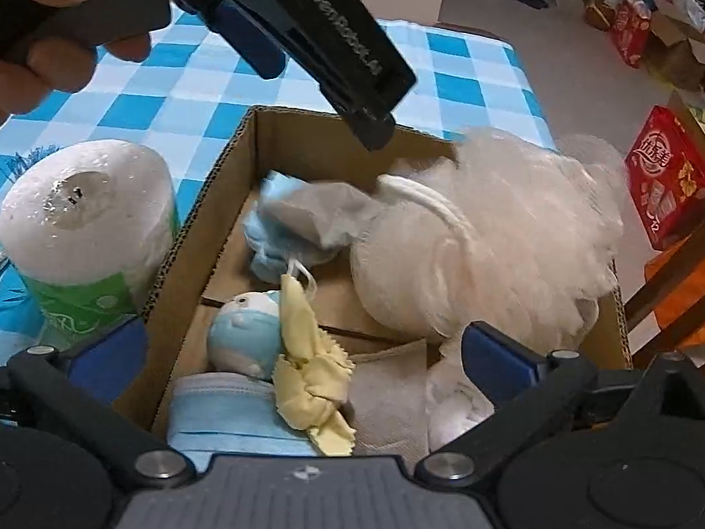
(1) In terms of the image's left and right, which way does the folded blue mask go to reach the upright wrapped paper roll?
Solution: left
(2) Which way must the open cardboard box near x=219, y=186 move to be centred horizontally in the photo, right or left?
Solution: right
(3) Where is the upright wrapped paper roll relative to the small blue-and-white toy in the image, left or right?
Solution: left
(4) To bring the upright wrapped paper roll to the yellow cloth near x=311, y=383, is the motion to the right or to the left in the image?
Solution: right
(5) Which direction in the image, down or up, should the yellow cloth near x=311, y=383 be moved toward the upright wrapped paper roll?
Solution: up
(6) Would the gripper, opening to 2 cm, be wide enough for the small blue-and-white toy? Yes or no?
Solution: no
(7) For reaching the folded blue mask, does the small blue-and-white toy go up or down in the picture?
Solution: down
